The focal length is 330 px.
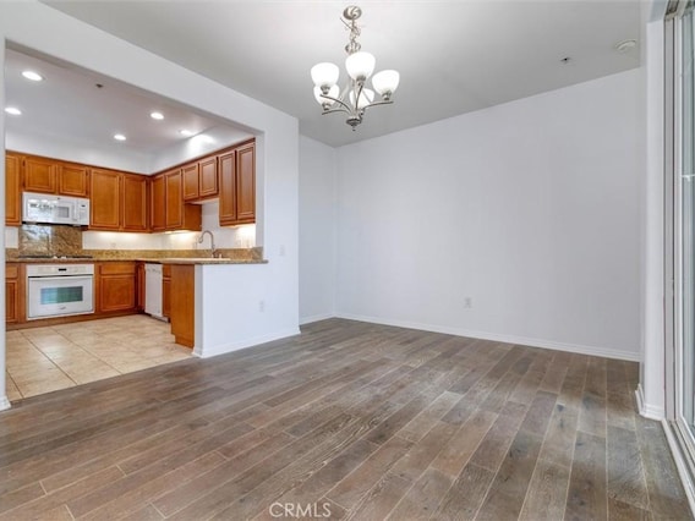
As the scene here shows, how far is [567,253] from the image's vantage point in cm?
366

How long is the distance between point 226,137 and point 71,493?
160 inches

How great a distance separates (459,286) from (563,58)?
2546mm

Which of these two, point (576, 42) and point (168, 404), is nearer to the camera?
point (168, 404)

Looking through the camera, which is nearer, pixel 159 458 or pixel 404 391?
pixel 159 458

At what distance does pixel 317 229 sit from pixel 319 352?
7.61ft

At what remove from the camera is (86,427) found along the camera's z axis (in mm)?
1899

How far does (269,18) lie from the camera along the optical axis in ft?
8.04

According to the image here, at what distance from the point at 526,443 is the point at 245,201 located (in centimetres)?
370

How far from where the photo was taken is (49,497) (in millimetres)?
1339

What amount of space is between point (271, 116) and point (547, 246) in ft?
11.4

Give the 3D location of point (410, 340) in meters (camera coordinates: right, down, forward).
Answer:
(0.74, 0.96, 4.03)

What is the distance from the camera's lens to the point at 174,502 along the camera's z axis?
1.34 m

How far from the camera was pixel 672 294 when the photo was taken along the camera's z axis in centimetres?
209

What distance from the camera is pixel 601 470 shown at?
166 centimetres

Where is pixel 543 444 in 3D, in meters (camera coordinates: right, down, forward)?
(1.06, 1.00, 1.88)

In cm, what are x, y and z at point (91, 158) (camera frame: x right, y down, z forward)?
(-419, -166, 525)

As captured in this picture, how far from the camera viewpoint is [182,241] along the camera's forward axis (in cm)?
588

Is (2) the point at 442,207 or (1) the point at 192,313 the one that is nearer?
(1) the point at 192,313

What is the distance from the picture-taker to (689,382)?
6.34ft

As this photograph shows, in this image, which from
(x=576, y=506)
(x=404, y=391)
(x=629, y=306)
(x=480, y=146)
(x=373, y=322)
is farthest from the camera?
(x=373, y=322)

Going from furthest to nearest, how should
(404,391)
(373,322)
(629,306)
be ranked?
(373,322) > (629,306) > (404,391)

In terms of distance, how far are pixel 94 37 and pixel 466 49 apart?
2.99m
